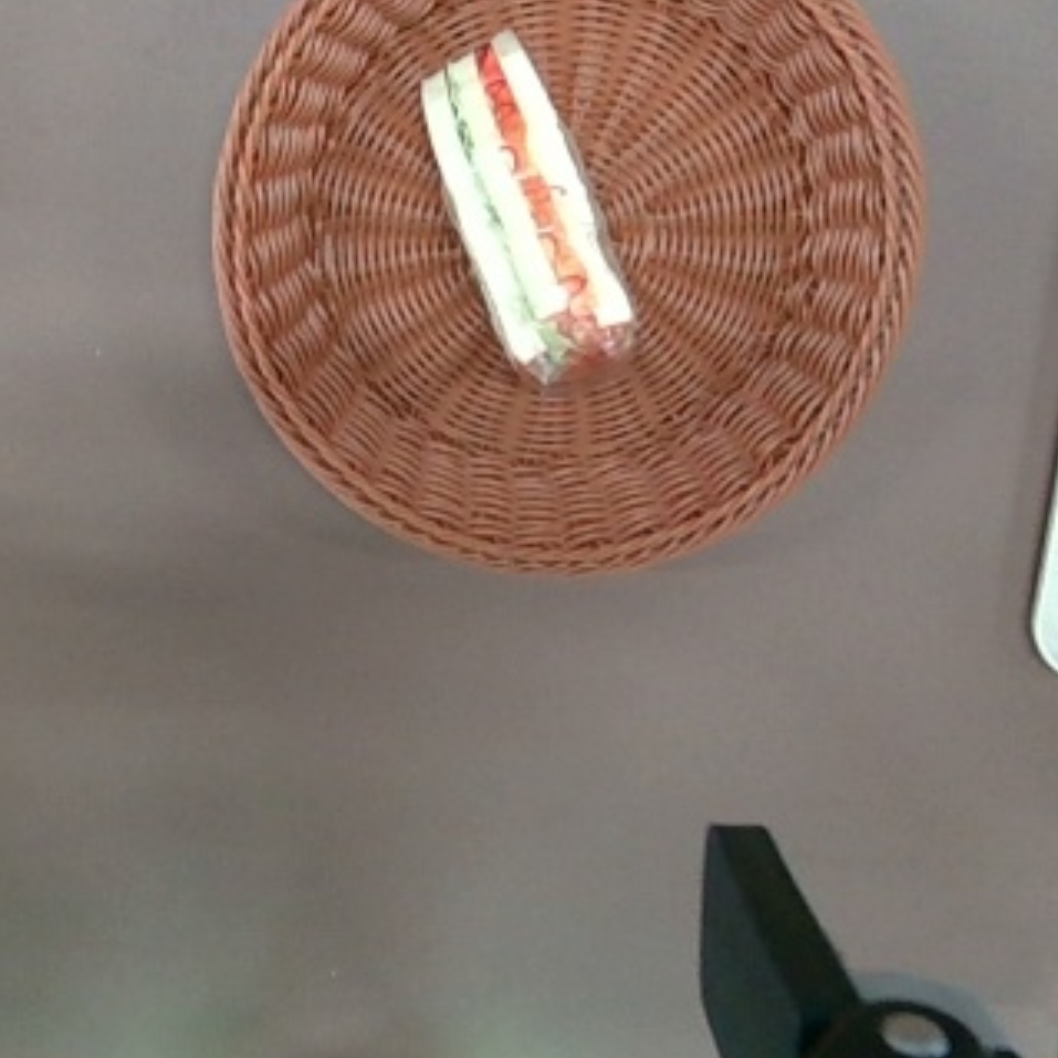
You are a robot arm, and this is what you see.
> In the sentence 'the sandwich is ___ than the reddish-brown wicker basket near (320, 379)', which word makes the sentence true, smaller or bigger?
smaller
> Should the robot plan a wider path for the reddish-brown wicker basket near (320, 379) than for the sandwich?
yes
